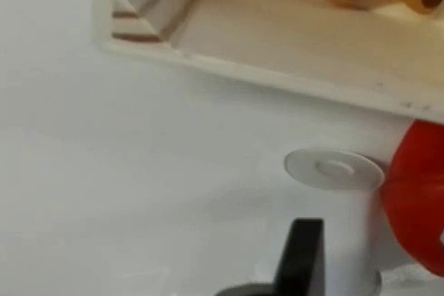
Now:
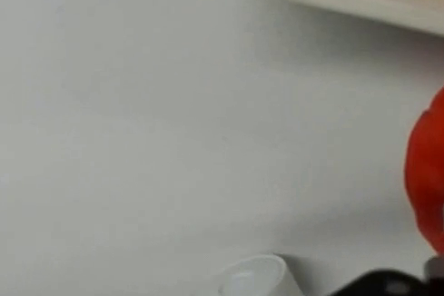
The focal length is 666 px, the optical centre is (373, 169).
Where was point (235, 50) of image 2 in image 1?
[162, 86]
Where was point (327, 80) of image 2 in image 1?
[245, 112]
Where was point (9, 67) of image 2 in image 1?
out of view
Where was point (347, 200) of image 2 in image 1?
[267, 213]
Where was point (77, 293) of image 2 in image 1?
[26, 295]
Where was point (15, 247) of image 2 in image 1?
out of view
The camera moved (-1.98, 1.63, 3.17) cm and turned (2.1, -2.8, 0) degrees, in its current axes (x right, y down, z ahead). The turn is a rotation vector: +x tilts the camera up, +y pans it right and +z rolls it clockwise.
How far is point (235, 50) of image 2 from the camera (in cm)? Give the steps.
In image 1: (162, 86)
Lens distortion: small
Corrected for the turn = (162, 86) rotated by (-2.1, 2.8, 0) degrees = (198, 112)
Shift in y = 112 - 50 = 62 px
Pixels from centre = 112 - 169 = -57 px
Depth = (focal length * move down - pixels from centre * move ahead) / shift = (666 * 1.63 - (-57) * 3.17) / 62 = (1085.58 - (-180.69)) / 62 = 1266.27 / 62 = 20.4 cm
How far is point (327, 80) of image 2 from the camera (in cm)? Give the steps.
In image 1: (245, 112)
Lens distortion: small
Corrected for the turn = (245, 112) rotated by (-2.1, 2.8, 0) degrees = (279, 137)
Shift in y = 137 - 80 = 57 px
Pixels from centre = 137 - 169 = -32 px
Depth = (focal length * move down - pixels from centre * move ahead) / shift = (666 * 1.63 - (-32) * 3.17) / 57 = (1085.58 - (-101.44)) / 57 = 1187.02 / 57 = 20.8 cm
